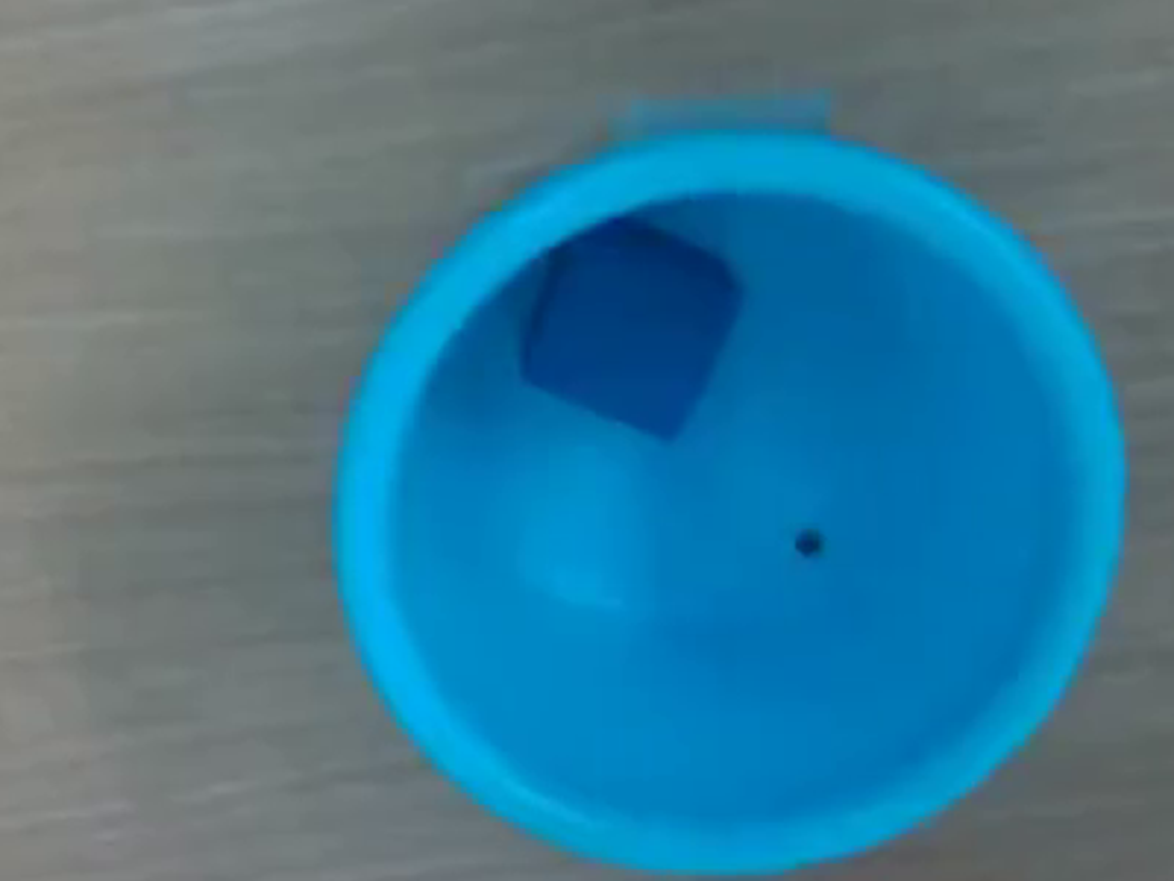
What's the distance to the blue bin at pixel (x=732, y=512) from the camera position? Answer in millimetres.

302

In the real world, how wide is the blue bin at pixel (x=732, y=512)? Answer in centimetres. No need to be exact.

10

